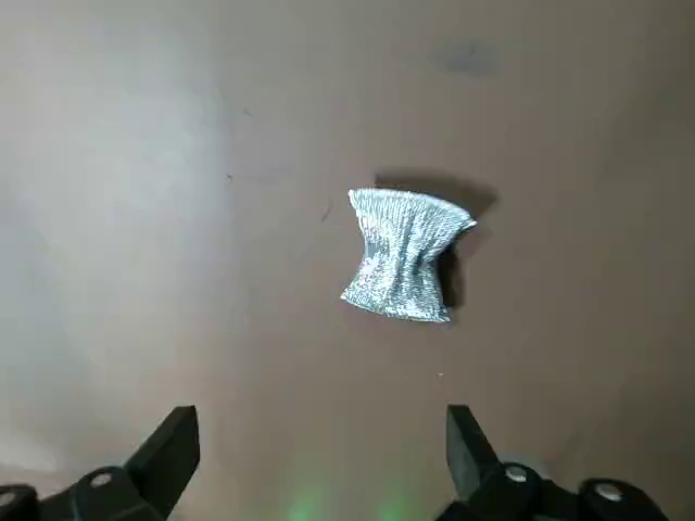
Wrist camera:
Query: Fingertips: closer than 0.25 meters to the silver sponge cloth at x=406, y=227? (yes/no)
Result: yes
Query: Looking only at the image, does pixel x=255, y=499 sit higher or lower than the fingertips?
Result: lower
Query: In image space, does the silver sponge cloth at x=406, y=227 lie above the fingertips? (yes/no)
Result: yes
